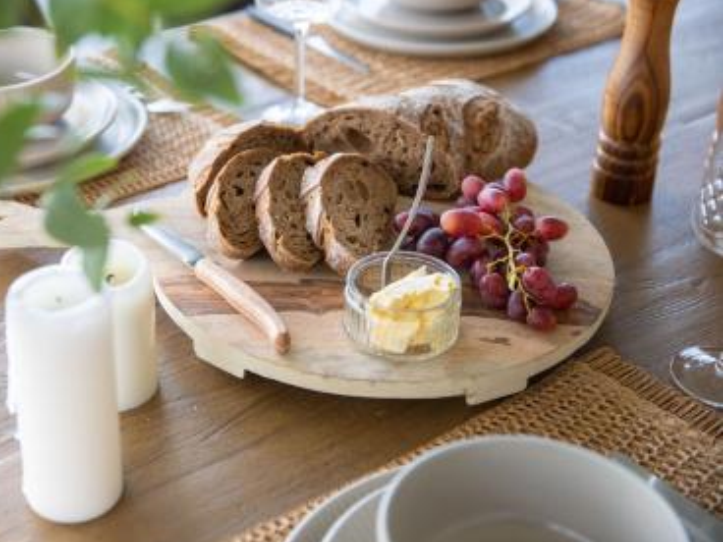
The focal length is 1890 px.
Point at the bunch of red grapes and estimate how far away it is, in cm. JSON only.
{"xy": [498, 248], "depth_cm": 148.3}
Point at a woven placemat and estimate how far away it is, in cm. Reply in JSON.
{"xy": [405, 67], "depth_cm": 191.1}
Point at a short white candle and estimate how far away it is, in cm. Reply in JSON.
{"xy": [63, 393], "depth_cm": 125.8}
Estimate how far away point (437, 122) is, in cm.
161.4
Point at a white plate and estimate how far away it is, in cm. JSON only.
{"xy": [452, 46], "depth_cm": 193.9}
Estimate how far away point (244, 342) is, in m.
1.419
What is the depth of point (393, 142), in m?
1.584
